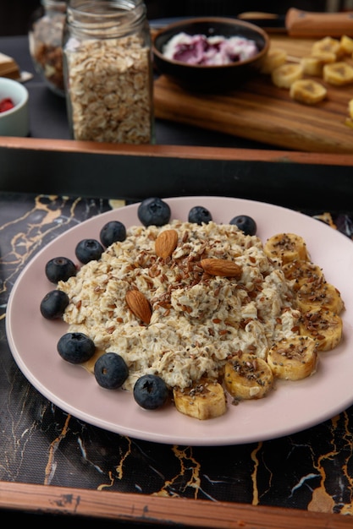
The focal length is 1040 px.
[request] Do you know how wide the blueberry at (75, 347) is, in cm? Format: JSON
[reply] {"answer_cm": 1.8}
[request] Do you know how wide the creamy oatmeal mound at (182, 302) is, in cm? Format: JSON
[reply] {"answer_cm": 13.6}
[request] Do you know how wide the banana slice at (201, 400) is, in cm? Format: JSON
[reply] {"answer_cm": 2.8}
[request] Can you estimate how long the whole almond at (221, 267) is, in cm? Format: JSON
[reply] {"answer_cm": 2.5}
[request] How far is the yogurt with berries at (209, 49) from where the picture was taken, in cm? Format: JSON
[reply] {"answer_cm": 88.4}
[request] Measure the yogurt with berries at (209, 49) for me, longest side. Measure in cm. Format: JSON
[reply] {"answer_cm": 8.0}
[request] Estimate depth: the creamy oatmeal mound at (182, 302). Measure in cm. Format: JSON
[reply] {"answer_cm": 60.9}
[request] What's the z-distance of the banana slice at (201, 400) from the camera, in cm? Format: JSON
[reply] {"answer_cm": 57.1}
